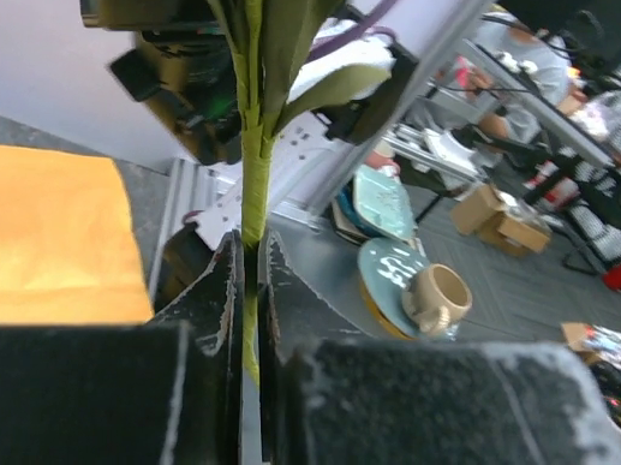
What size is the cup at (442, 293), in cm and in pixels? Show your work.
True size ~ 11.1 cm
Edges: (412, 319), (461, 278)
Size in pixels = sqrt((461 - 412)**2 + (319 - 278)**2) = 64 px
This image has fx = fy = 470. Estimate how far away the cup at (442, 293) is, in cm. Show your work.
Distance from the camera = focal length * true size / size in pixels = 470 * 11.1 / 64 = 81.5 cm
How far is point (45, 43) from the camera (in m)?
0.73
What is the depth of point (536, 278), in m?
3.08
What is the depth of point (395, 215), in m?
0.96
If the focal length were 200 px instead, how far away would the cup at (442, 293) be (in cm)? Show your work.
Distance from the camera = focal length * true size / size in pixels = 200 * 11.1 / 64 = 34.7 cm
